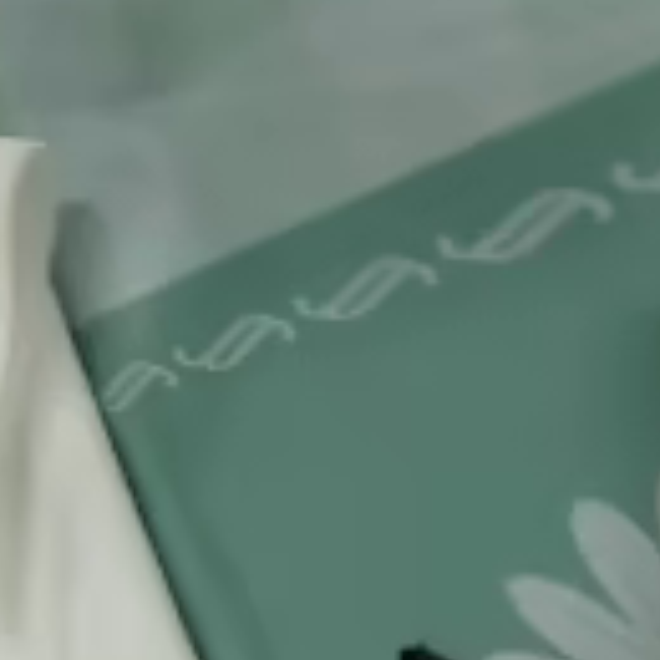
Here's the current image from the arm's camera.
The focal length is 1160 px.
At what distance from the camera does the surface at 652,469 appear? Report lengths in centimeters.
24.8 cm
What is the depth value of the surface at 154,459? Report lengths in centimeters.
30.4 cm
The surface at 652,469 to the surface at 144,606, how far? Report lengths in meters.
0.139 m
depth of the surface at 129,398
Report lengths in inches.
11.9 in
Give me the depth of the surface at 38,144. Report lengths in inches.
11.7 in
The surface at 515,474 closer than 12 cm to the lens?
No
